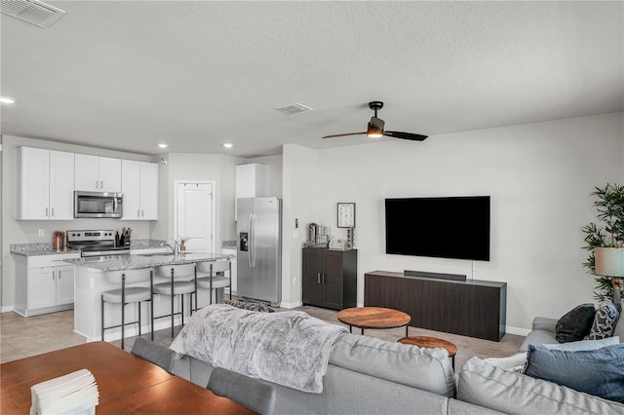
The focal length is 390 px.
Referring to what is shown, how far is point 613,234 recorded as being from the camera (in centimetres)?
408

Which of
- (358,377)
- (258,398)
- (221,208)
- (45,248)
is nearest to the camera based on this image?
(258,398)

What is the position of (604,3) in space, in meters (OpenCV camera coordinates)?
(1.60, -1.12, 2.13)

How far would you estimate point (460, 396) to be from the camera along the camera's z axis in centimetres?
168

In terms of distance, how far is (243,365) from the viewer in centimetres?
220

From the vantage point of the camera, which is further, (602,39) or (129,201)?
(129,201)

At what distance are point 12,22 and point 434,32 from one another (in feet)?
8.48

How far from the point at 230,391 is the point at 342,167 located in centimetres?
508

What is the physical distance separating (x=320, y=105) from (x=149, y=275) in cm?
272

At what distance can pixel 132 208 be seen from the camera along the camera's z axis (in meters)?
6.95

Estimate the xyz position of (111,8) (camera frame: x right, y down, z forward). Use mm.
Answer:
(-1123, -1118, 2182)

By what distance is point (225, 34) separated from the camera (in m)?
2.49

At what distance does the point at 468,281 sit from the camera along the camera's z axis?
5.02m

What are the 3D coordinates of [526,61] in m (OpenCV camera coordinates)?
(1.60, -1.09, 2.90)

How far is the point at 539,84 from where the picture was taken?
338 cm

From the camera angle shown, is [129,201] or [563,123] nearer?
[563,123]

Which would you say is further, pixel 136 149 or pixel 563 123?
pixel 136 149

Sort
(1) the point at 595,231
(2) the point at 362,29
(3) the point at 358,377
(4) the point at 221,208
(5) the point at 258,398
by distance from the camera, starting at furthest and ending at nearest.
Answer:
(4) the point at 221,208 → (1) the point at 595,231 → (2) the point at 362,29 → (3) the point at 358,377 → (5) the point at 258,398

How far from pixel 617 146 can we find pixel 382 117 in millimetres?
2575

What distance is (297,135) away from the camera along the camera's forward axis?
560 centimetres

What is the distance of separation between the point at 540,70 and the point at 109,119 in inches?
177

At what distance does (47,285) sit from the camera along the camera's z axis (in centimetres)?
567

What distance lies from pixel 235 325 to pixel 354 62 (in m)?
2.05
